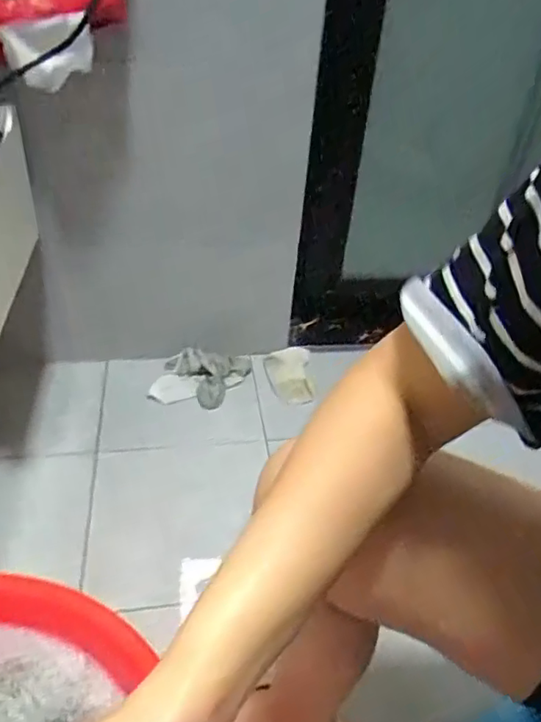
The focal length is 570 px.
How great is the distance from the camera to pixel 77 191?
0.96 meters

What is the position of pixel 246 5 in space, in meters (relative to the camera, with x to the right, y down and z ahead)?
(-0.037, -0.556, 0.907)

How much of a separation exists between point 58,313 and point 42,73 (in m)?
0.48

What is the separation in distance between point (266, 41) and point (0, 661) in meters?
0.99

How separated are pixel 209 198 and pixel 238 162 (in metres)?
0.09

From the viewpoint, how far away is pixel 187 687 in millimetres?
264

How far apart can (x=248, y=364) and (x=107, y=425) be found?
0.30 meters

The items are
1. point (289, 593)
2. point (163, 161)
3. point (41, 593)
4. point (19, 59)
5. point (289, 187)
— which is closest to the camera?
point (289, 593)

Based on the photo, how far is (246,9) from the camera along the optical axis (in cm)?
91.5

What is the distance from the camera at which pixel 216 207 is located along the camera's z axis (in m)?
1.24

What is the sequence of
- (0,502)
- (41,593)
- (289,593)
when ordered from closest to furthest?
(289,593) → (41,593) → (0,502)

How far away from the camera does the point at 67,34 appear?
2.353 ft

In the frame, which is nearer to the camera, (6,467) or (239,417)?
(6,467)

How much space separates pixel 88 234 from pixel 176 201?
0.650ft

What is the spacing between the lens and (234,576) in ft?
0.97

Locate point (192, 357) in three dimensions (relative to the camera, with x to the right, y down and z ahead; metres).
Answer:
(-0.158, -0.006, 1.159)

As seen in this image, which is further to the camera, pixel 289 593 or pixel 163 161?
pixel 163 161

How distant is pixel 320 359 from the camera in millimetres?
1190

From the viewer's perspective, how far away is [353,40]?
81.3cm

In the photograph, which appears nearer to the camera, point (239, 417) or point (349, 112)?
point (349, 112)

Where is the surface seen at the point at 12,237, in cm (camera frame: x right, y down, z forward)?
(-41.0, -19.5, 92.3)

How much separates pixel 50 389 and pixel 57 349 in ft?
0.32

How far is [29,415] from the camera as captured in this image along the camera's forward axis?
1.02m
